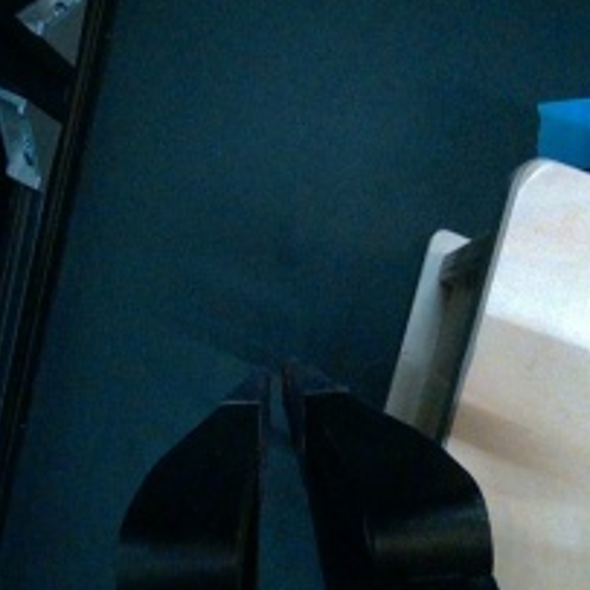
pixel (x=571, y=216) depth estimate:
96 millimetres.
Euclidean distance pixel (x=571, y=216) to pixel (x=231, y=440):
78 millimetres.
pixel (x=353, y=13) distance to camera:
219 millimetres.
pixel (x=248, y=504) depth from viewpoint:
80 millimetres.
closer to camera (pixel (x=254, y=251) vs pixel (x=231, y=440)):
Pixel (x=231, y=440).
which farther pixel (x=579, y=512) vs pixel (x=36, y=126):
Pixel (x=36, y=126).
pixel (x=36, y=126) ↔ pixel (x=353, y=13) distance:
155 millimetres.
